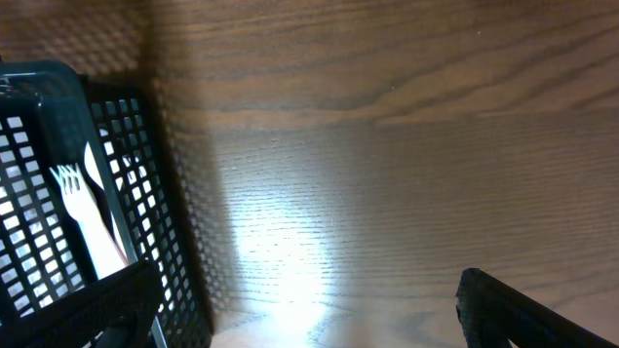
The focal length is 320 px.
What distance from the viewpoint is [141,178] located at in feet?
0.762

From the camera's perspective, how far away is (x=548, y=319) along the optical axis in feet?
0.212

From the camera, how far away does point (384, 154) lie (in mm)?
257

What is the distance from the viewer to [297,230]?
28.4cm

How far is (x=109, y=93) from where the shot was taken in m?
0.208

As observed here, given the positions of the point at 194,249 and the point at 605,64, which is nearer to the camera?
the point at 605,64

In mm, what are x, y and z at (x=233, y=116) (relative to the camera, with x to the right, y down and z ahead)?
(-62, -47, 258)

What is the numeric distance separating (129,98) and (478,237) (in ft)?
0.989

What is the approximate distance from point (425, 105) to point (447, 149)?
4.0 cm

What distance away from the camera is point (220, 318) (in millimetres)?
321

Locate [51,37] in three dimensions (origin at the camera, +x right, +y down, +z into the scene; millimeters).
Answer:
(-209, -110, 251)

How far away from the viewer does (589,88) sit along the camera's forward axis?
9.03 inches

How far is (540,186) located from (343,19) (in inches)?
8.03

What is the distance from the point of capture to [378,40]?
0.232 m

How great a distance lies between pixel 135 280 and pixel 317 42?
0.673 ft

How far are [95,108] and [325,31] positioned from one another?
0.532 ft

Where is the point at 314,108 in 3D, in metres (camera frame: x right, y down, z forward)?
(0.004, -0.052, 0.251)

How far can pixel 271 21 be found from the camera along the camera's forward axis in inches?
9.23

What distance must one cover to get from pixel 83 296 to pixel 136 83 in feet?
0.755

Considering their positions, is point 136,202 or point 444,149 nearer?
point 136,202

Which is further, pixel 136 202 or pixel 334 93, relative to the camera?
pixel 334 93
